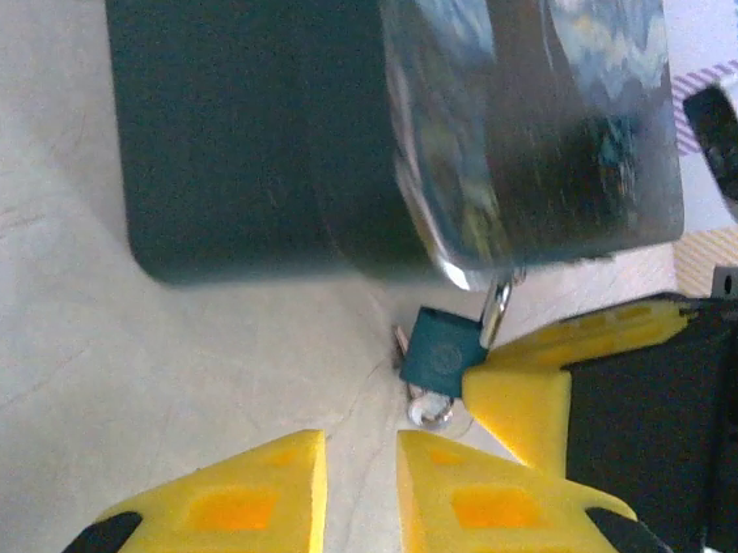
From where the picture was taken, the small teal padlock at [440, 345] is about 162 mm away.
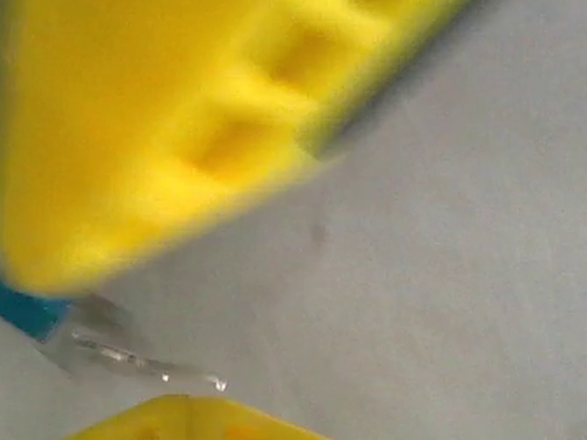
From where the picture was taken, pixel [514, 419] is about 135 mm away.
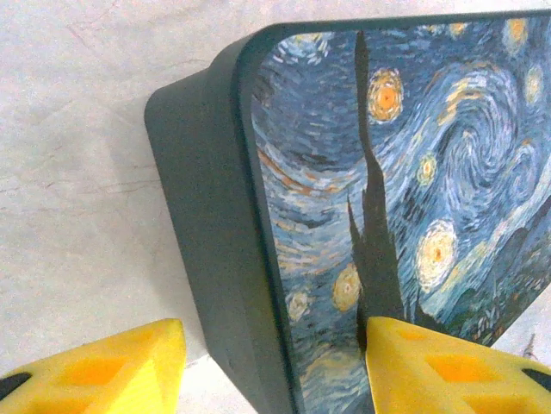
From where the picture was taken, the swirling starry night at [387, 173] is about 80 mm away.
